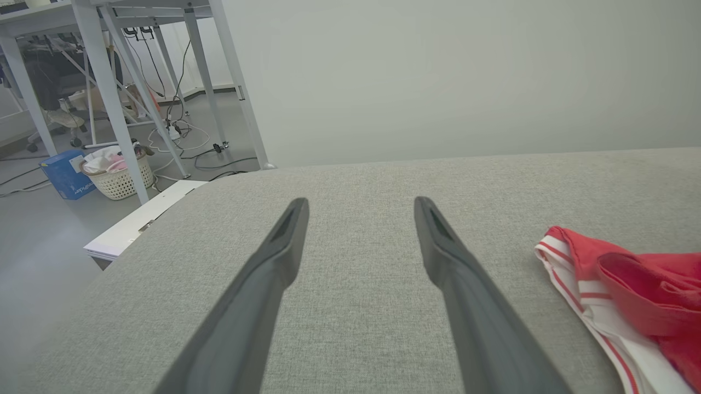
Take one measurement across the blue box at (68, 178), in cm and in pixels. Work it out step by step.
Physical size ≈ 22.9 cm
Opposite edges: (58, 153), (77, 198)
Apparent size = √((77 − 58)² + (198 − 153)²) = 49 px
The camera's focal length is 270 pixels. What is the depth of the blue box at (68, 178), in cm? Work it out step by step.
Depth = focal length × physical size / apparent size = 270 × 22.9 / 49 = 126.2 cm
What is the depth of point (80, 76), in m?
1.854
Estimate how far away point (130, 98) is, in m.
2.238
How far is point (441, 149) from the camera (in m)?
0.655
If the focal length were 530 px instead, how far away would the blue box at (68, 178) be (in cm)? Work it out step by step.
Depth = focal length × physical size / apparent size = 530 × 22.9 / 49 = 247.7 cm
